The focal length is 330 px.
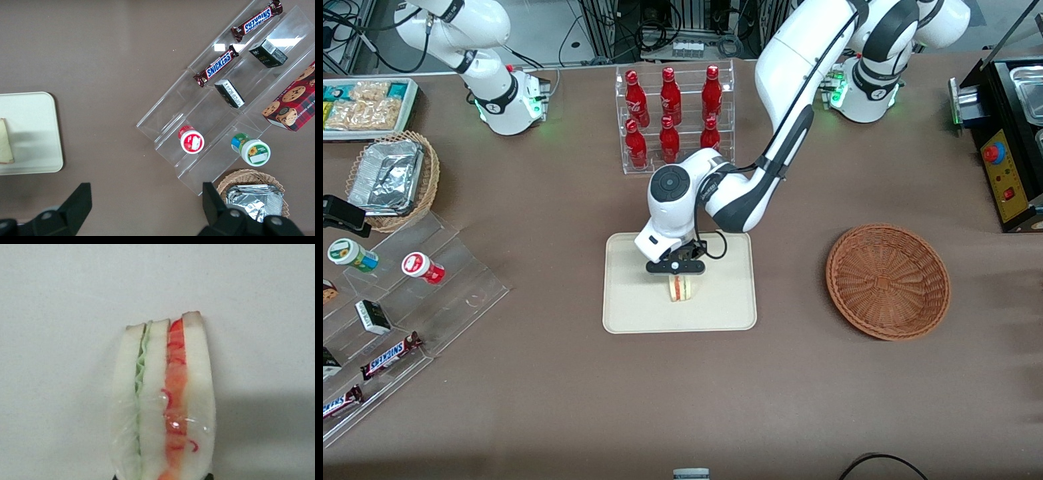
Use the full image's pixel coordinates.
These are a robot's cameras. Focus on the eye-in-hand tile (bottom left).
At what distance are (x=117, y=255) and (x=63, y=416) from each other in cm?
10.4

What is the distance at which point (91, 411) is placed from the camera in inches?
8.32

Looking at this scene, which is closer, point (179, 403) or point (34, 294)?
point (179, 403)

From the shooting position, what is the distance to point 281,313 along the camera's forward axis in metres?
0.20

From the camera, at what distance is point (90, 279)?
8.16 inches

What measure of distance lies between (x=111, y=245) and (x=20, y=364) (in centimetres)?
9.1

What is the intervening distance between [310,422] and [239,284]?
3.81 inches

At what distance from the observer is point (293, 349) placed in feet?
0.65

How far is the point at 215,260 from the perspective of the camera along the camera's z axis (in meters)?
0.20

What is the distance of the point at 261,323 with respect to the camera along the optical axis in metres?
0.20

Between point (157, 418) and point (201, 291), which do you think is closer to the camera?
point (157, 418)

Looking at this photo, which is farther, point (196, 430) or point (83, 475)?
point (83, 475)

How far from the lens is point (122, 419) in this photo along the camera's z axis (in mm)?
141

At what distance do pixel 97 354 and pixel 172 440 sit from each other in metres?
0.10

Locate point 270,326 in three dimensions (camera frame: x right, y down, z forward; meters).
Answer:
(0.069, -0.022, 0.200)

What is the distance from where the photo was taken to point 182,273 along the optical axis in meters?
0.20

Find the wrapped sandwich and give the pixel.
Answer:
[164,405]

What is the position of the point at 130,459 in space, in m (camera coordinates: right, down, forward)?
(-0.010, 0.038, 0.131)
